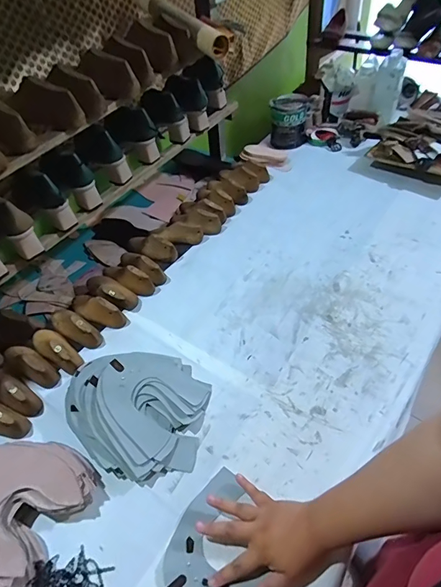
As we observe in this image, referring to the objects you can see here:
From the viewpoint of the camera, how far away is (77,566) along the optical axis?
556 millimetres

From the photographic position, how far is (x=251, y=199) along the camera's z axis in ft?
3.606

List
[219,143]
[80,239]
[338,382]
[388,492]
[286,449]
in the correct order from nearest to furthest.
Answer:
[388,492] → [286,449] → [338,382] → [80,239] → [219,143]

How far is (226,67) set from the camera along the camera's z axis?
1.738 meters

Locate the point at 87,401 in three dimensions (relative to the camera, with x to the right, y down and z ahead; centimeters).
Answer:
(-22.4, 18.2, 66.1)

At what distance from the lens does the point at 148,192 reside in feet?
4.657

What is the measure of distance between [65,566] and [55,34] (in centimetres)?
122.9

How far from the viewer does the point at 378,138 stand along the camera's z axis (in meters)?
1.143

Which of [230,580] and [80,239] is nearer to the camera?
[230,580]

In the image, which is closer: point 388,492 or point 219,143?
point 388,492

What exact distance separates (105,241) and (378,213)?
0.804 metres

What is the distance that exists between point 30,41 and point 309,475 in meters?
1.208

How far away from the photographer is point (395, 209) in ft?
3.366

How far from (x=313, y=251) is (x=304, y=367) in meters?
0.310

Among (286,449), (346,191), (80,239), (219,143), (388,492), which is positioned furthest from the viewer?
(219,143)

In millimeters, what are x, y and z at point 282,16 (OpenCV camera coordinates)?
(306, -1371, 1935)

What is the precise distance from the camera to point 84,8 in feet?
3.620

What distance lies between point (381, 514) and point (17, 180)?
90.7 cm

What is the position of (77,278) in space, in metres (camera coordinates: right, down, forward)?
(-0.422, -0.045, 1.160)

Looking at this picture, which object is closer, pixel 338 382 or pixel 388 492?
pixel 388 492

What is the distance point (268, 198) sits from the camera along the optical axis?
1.103 m

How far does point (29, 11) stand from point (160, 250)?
702mm

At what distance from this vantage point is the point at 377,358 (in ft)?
2.424
